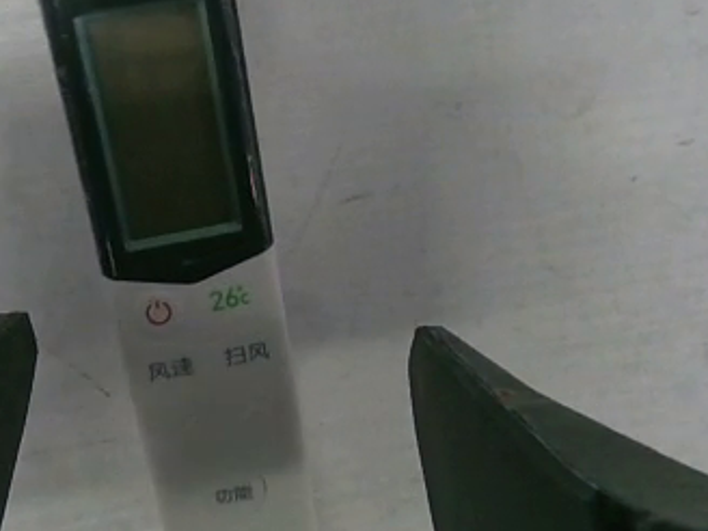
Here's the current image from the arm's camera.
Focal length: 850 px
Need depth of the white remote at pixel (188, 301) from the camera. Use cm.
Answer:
13.8 cm from the camera.
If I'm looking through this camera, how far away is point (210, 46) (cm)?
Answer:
I'd estimate 12.4 cm.
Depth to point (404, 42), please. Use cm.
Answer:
Roughly 15.6 cm from the viewpoint.
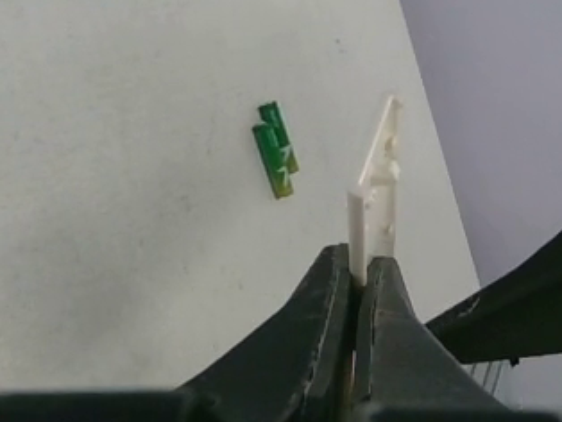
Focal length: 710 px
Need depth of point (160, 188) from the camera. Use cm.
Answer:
32.1 cm from the camera.
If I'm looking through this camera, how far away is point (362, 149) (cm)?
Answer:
I'd estimate 52.8 cm.
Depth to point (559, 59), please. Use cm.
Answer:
Roughly 65.6 cm from the viewpoint.
